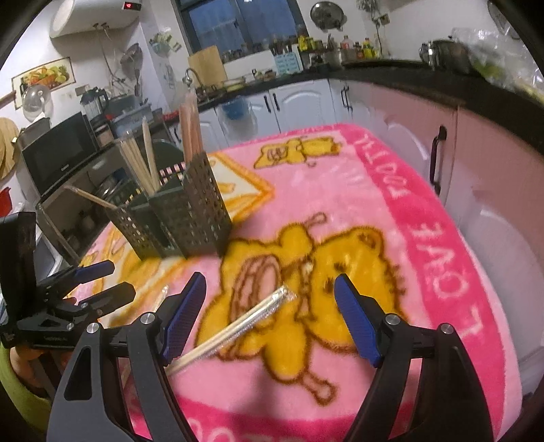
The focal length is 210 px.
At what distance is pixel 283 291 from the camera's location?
0.198m

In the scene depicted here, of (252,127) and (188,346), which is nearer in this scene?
(188,346)

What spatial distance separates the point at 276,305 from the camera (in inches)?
7.55

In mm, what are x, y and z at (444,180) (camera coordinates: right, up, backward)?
(298, 73, -258)

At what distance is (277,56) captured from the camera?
141.0cm

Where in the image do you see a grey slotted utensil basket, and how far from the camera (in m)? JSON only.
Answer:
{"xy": [183, 217], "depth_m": 0.241}

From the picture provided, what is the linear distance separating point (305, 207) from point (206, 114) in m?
1.396

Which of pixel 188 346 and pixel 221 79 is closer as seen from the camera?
pixel 188 346

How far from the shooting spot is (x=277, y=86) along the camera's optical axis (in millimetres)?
1176

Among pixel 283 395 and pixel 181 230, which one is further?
pixel 181 230

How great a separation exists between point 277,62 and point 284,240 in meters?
1.859

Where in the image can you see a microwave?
(57, 156)

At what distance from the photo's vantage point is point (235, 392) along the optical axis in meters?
0.132

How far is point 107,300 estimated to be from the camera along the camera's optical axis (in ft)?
0.384

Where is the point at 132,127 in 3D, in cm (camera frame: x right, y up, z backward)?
(-95.6, 66.3, -110.5)

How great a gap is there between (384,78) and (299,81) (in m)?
1.007

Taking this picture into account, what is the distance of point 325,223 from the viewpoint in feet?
0.859

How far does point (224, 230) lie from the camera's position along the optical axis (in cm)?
29.1

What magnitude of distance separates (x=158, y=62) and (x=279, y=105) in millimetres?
1328

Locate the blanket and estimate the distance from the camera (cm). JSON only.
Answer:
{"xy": [442, 272], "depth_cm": 15.6}
